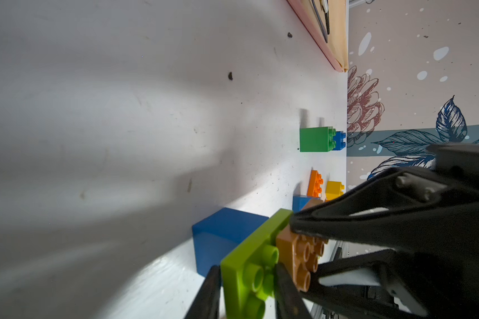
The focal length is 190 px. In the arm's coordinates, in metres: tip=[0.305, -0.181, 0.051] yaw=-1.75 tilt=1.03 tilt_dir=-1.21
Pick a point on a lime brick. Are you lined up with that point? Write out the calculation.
Lime brick: pixel (250, 263)
Going straight down, the gripper lands at: (207, 257)
Gap right in the image ~ -0.008 m (as if seen from straight overhead; perspective puts the point's pixel right of the landing spot)
Gap up in the image ~ 0.009 m (as if seen from straight overhead; perspective puts the point's pixel below the landing spot)
Image right, in the arm's axes = (cos(yaw), sin(yaw)) = (cos(-1.75), sin(-1.75)) = (-0.178, -0.984)
Image up, in the arm's axes = (-sin(yaw), cos(yaw)) = (0.984, -0.178)
Move = gap right * image right + gap up * image up = -0.008 * (-0.178, -0.984) + 0.009 * (0.984, -0.178) = (0.010, 0.006) m
Goal = tip + move = (0.305, -0.181) + (0.010, 0.006) = (0.315, -0.175) m
Length of the move = sqrt(0.010**2 + 0.006**2) = 0.012 m
Lined up (within 0.02 m)? 0.012 < 0.02, so yes
